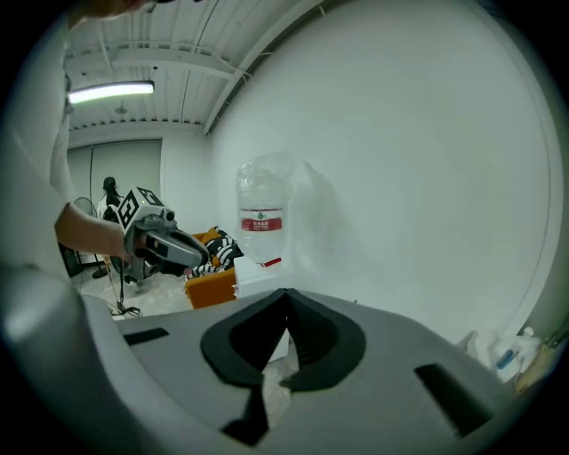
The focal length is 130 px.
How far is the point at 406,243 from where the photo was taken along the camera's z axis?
0.418 meters

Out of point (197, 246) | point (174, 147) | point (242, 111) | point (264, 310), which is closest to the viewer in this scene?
point (264, 310)

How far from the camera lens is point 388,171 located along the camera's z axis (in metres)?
0.439

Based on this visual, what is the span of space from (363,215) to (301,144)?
55.4 centimetres

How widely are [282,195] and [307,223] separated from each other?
26.4 centimetres

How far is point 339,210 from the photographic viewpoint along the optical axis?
63.0 centimetres

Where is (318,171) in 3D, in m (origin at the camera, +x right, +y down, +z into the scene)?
(0.176, -0.286, 0.691)

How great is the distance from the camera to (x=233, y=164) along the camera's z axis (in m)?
1.588

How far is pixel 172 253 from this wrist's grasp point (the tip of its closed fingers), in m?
0.195

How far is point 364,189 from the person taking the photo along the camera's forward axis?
1.725ft

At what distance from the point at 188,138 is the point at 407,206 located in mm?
3909

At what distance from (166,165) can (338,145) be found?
11.336 ft

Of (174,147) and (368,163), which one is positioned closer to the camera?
(368,163)

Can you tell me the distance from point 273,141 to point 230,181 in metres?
1.004

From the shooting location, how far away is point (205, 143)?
104.90 inches

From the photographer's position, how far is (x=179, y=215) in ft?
8.443

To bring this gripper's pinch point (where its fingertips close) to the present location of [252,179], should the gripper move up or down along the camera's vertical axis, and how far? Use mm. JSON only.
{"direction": "up", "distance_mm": 260}

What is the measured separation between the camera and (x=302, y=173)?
77.5 cm

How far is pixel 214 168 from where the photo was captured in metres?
2.351

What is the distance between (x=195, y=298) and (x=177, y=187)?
2.657 metres

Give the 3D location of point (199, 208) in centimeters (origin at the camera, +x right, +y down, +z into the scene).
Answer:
(-202.3, -38.0, 281.1)

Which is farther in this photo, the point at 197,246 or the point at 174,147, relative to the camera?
the point at 174,147

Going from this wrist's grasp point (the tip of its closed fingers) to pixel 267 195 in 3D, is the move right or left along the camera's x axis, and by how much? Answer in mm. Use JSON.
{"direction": "left", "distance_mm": 79}

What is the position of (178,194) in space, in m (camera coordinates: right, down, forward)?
(-2.418, -0.683, 2.498)

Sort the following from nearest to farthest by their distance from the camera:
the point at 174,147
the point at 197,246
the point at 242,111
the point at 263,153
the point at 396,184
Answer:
the point at 197,246 < the point at 396,184 < the point at 263,153 < the point at 242,111 < the point at 174,147

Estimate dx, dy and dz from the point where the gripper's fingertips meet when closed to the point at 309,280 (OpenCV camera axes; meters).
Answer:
(0.157, 0.303, 0.707)

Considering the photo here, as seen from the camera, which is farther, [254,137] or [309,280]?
[254,137]
